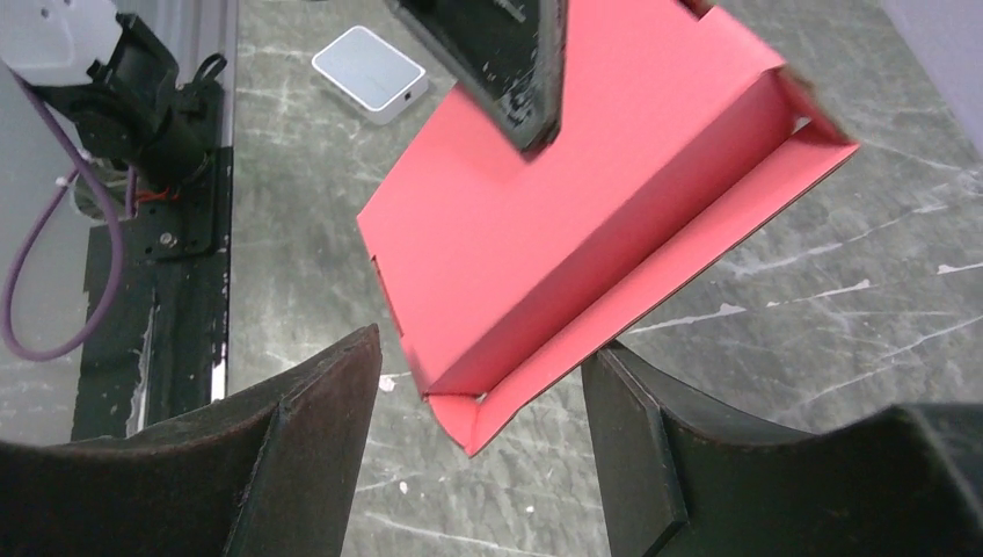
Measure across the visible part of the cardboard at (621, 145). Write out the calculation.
True size ≈ 12.5 cm
Edge pixels: (396, 325), (757, 39)
Size in the image = √((757 − 396)² + (325 − 39)²) = 461 px
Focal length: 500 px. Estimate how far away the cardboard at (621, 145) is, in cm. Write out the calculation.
Distance from the camera = focal length × true size / size in the image = 500 × 12.5 / 461 = 13.6 cm
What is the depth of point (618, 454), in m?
0.104
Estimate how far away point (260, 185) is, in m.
0.479
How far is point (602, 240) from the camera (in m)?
0.123
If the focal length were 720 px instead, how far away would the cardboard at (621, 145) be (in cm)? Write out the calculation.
Distance from the camera = focal length × true size / size in the image = 720 × 12.5 / 461 = 19.5 cm
